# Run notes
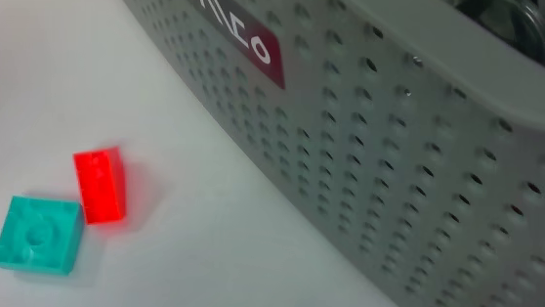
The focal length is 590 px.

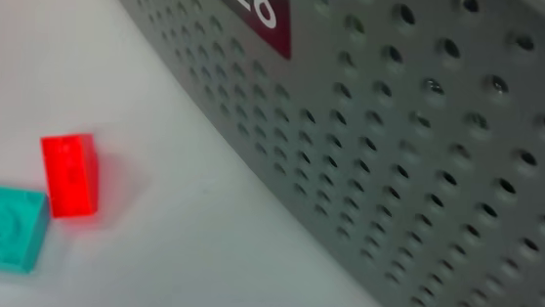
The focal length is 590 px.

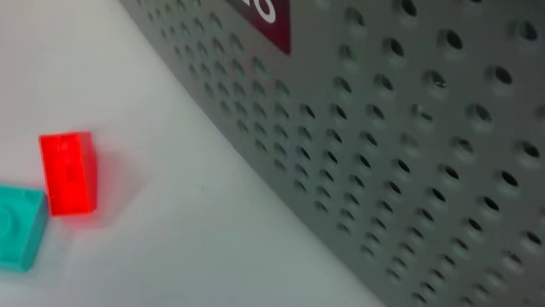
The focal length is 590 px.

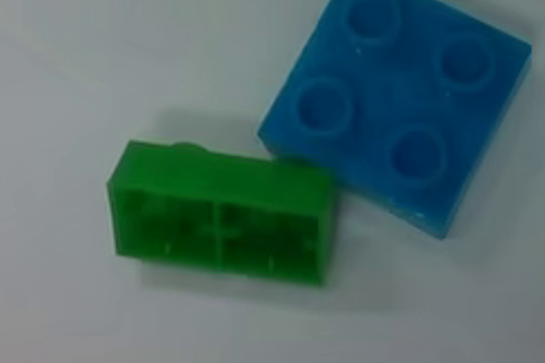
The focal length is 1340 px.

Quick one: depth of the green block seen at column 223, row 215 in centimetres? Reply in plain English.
Somewhere near 19.2 cm.
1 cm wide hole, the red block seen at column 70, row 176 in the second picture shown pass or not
no
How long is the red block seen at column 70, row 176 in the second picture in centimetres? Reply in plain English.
3.2 cm or so.
